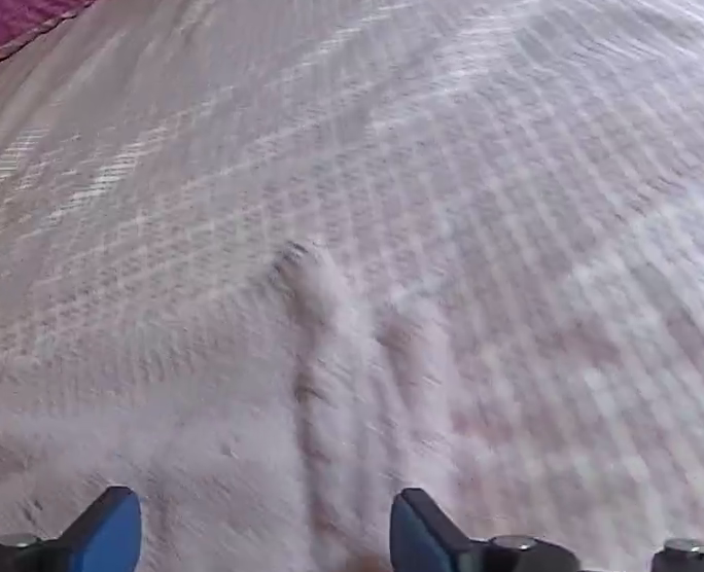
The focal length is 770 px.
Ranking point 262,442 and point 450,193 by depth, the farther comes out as point 450,193.
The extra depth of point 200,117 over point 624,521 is 35 centimeters.
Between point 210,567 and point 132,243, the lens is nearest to point 210,567.
